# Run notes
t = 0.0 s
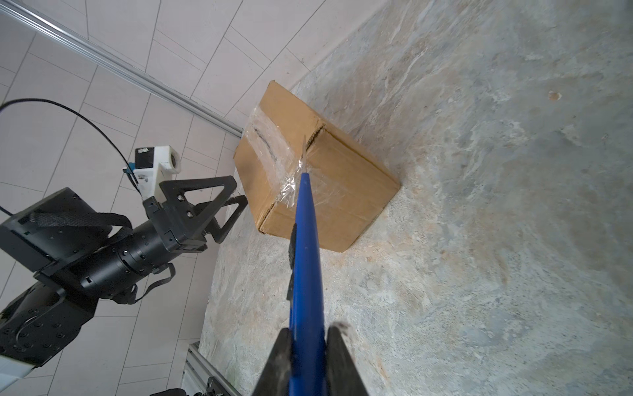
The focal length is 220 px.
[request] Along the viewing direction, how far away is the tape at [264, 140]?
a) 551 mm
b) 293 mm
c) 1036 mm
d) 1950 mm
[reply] b)
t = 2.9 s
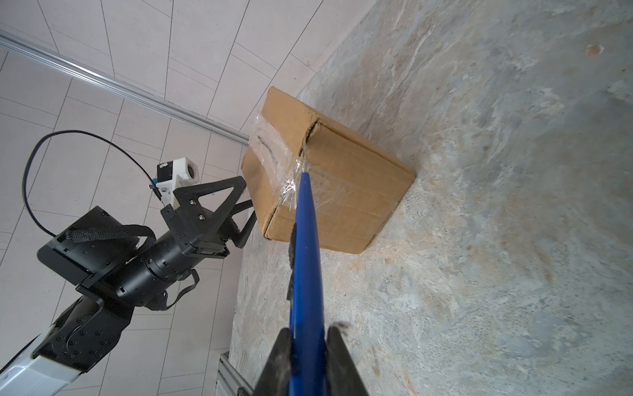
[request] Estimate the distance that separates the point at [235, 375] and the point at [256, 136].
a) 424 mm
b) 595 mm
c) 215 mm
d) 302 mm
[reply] b)
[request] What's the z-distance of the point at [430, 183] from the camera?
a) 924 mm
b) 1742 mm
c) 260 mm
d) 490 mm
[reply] c)
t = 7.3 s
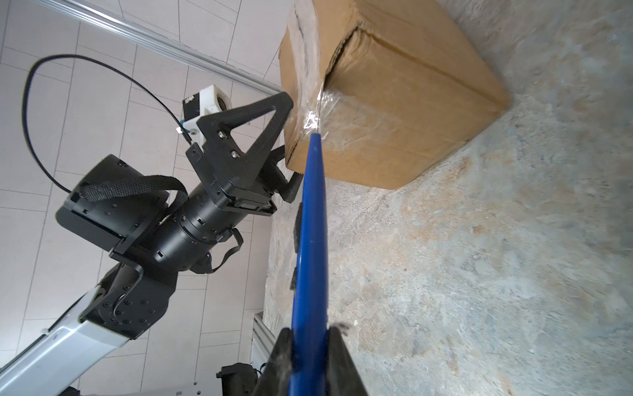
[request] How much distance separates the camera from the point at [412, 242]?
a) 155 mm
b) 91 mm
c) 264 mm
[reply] c)
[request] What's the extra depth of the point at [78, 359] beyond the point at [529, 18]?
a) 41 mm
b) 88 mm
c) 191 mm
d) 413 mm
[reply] a)
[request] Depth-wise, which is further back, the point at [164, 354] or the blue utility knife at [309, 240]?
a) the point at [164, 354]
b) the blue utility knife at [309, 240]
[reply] a)
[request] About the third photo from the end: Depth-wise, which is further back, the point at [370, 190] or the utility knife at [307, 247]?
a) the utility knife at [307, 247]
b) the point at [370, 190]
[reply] b)
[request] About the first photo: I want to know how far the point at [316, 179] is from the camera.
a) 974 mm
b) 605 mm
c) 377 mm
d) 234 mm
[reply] d)
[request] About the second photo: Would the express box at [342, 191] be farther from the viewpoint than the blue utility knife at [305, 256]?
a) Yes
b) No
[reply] a)
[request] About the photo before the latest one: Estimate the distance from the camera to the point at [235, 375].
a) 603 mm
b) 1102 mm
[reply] a)
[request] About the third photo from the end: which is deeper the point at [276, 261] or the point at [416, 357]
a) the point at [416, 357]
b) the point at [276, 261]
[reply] b)
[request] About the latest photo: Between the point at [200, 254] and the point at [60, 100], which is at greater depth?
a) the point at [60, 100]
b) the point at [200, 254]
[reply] a)
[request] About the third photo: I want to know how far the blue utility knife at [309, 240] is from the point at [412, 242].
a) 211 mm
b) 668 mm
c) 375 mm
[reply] a)
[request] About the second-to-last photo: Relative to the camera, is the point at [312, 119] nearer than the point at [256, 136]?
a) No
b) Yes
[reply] b)
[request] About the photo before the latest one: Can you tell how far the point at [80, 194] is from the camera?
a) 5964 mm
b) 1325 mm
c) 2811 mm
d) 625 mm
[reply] d)
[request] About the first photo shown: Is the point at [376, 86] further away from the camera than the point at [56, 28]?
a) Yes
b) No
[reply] b)
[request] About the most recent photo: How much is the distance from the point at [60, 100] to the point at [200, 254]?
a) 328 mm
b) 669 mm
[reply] b)
